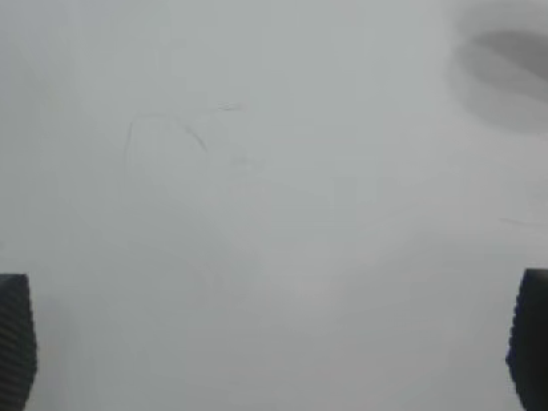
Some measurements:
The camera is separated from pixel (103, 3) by 52.4 cm.
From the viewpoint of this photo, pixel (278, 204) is 42.5 cm away.
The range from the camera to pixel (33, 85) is 48.4 cm.
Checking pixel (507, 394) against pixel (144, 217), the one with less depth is pixel (507, 394).
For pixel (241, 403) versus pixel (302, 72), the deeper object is pixel (302, 72).
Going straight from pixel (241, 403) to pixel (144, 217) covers 12.9 cm.
